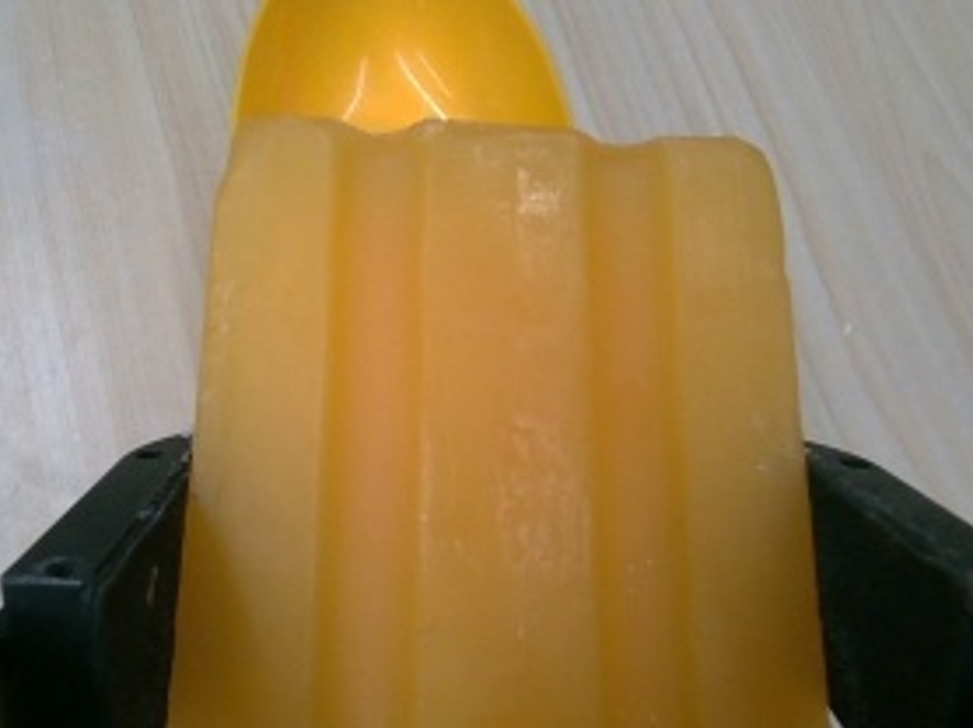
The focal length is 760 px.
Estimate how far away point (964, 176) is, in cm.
24.8
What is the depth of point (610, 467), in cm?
8.1
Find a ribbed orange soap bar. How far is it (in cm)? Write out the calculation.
Location: (498, 635)
Opposite edges: (194, 479), (803, 479)
Size in pixels = 803 - 194 = 609 px
Actual size: about 6.6 cm
Distance = focal length * actual size / size in pixels = 760 * 6.6 / 609 = 8.2 cm
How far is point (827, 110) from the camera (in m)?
0.249
